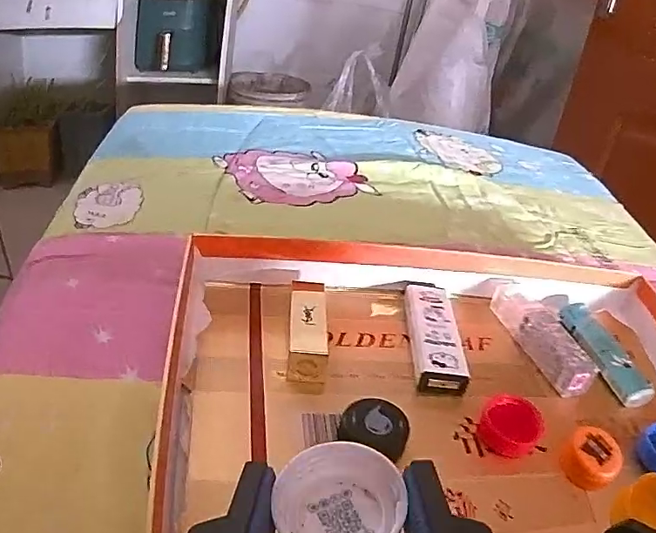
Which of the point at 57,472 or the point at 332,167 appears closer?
the point at 57,472

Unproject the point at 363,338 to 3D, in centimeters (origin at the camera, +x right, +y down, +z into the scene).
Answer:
(1.9, 3.8, 28.1)

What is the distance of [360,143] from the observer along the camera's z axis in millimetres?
517

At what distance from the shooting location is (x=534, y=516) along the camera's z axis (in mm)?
199

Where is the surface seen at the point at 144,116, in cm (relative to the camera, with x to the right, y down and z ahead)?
(-19.2, -16.2, 52.5)

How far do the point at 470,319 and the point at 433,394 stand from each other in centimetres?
7.4

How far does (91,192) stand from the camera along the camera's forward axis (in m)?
0.38

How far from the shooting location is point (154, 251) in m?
0.32

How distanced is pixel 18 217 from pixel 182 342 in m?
1.56

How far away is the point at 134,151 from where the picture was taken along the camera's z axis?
446mm

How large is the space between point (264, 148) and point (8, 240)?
126.2cm

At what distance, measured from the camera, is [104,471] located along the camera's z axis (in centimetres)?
19.2

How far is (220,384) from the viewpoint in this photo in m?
0.23

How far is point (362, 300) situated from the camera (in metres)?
0.30

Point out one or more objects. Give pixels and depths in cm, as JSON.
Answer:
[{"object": "table", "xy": [68, 356], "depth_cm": 23.8}, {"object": "white cap", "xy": [339, 515], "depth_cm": 10.9}, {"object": "shallow box", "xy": [173, 375], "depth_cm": 21.3}]

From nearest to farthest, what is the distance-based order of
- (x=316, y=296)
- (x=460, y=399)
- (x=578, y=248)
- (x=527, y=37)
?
(x=460, y=399)
(x=316, y=296)
(x=578, y=248)
(x=527, y=37)

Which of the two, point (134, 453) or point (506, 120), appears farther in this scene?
point (506, 120)

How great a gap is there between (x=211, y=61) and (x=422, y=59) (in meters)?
0.65
